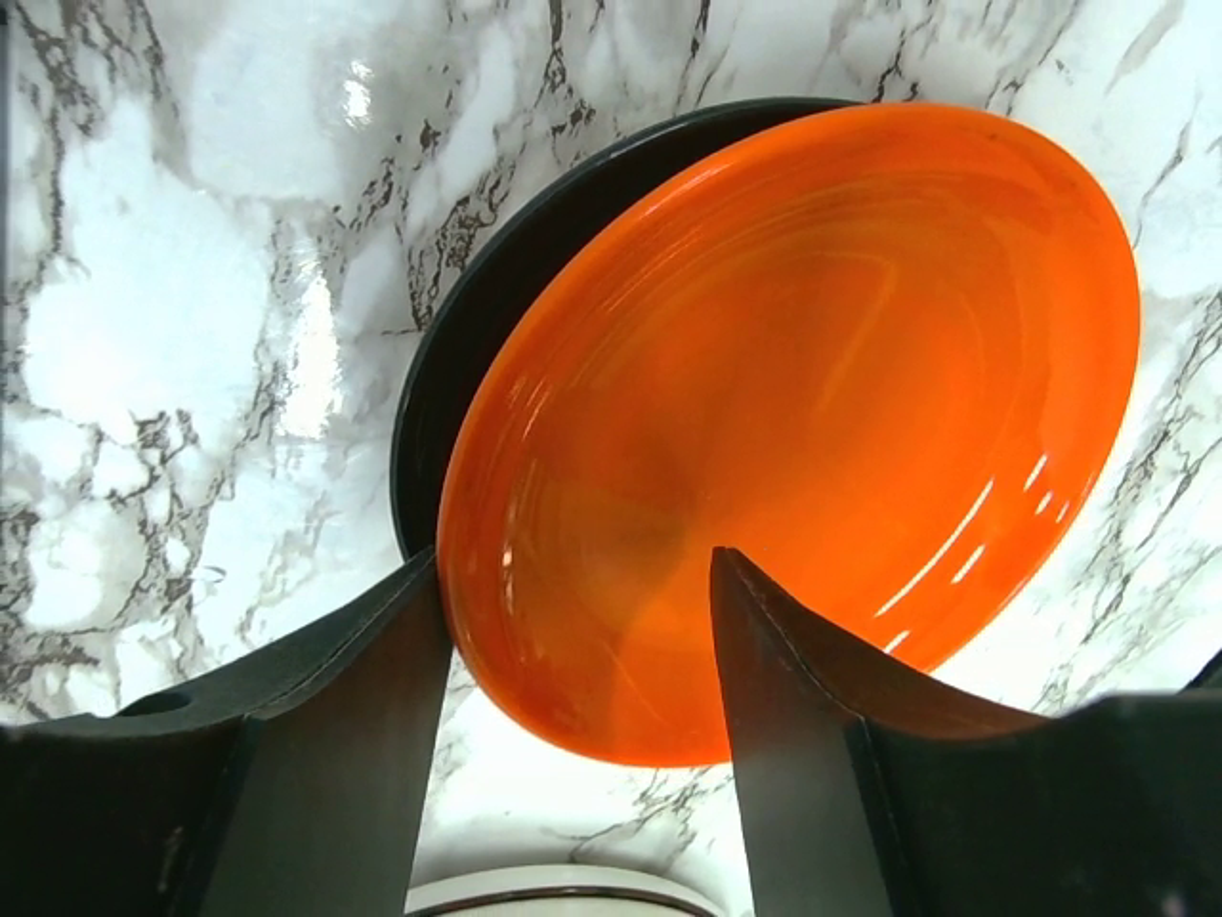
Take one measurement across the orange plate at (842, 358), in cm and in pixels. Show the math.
Actual size ≈ 14.7 cm
Edge pixels: (442, 580), (1133, 273)
Size in the image = √((1133 - 442)² + (580 - 273)²) = 756 px
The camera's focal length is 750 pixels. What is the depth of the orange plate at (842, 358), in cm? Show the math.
Depth = focal length · actual size / size in the image = 750 · 14.7 / 756 = 14.6 cm
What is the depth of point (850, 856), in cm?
6.4
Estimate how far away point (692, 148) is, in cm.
13.2
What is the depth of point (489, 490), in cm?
13.2
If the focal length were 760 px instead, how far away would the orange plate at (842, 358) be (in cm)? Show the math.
Depth = focal length · actual size / size in the image = 760 · 14.7 / 756 = 14.8 cm
